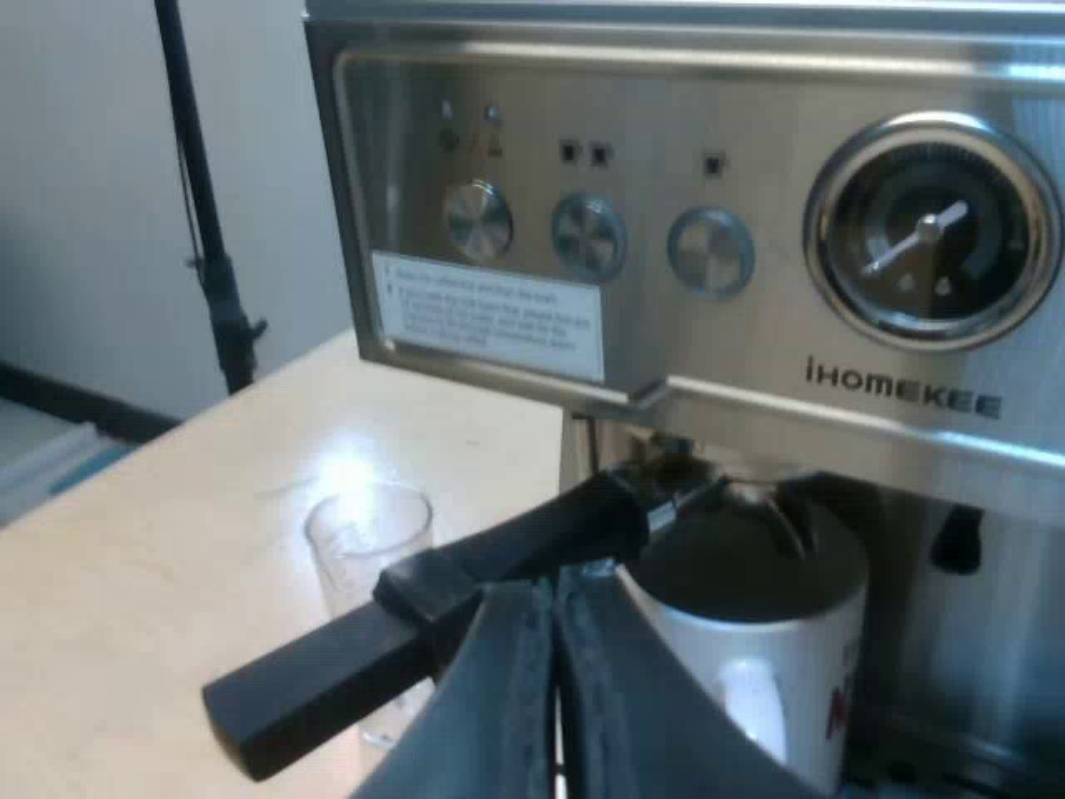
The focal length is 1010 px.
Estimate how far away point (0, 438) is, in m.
2.164
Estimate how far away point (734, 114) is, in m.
0.205
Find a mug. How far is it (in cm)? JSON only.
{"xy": [759, 616], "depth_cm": 30.3}
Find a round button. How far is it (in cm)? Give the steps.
Pixel: (478, 223)
Opposite edges: (469, 184), (487, 260)
Size in pixels = √((487 − 469)² + (260 − 184)²) = 78 px
Physical size ≈ 1.9 cm
Distance = focal length × physical size / size in pixels = 1010 × 1.9 / 78 = 24.6 cm
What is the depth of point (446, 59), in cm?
23.4
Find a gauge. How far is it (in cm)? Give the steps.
Pixel: (934, 217)
Opposite edges: (933, 114), (933, 348)
Size in pixels = 348 − 114 = 234 px
Physical size ≈ 4.6 cm
Distance = focal length × physical size / size in pixels = 1010 × 4.6 / 234 = 19.9 cm
